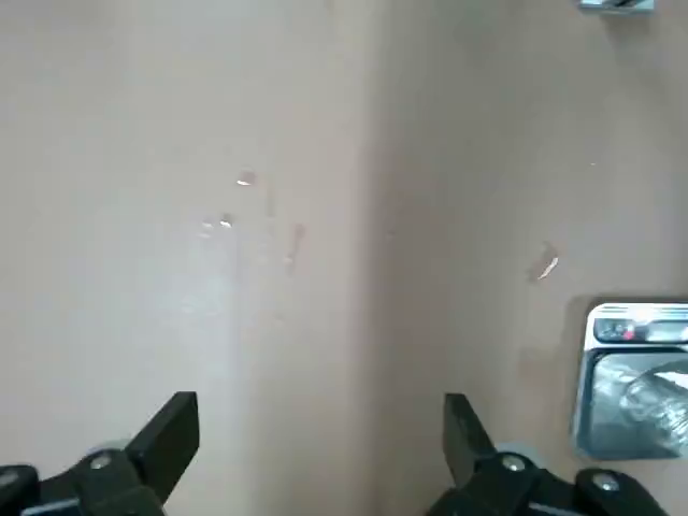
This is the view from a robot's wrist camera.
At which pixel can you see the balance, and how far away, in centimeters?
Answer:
(634, 376), 51.2 cm
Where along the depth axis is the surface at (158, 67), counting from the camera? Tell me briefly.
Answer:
In camera coordinates, the surface at (158, 67) has a depth of 45.2 cm.
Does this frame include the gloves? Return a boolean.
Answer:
False
